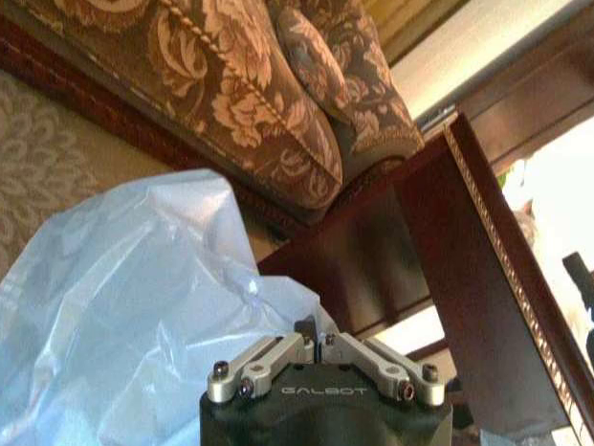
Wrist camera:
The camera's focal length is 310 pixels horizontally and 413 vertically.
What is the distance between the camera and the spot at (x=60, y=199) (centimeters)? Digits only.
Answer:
73
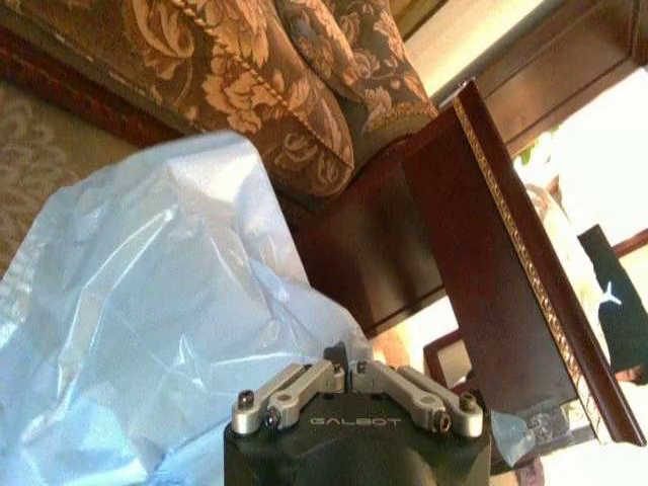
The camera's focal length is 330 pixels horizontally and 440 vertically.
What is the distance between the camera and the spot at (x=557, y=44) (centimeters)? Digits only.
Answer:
219
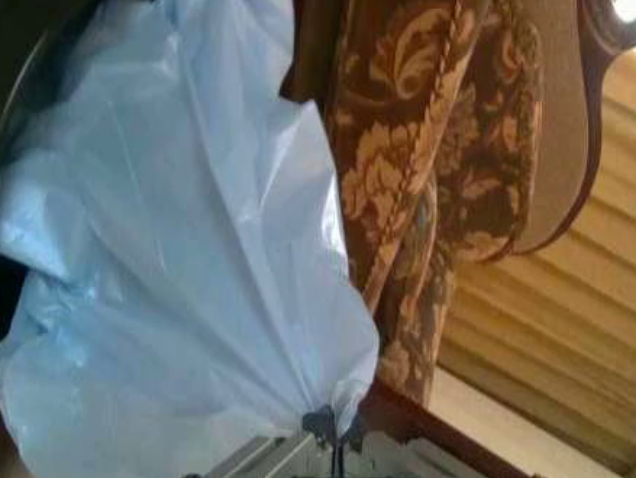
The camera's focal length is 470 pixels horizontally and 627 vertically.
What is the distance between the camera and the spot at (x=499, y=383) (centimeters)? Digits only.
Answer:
324
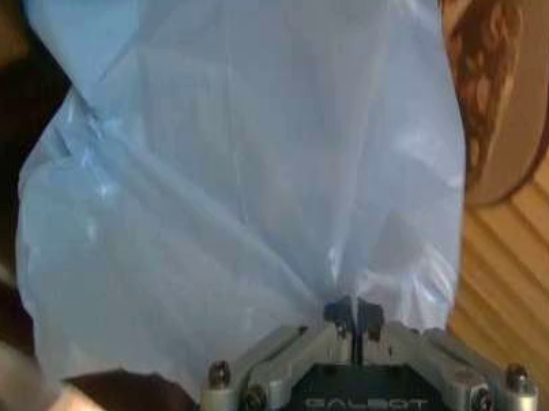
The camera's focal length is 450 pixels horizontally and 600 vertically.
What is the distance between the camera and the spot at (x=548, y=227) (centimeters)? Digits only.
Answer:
245
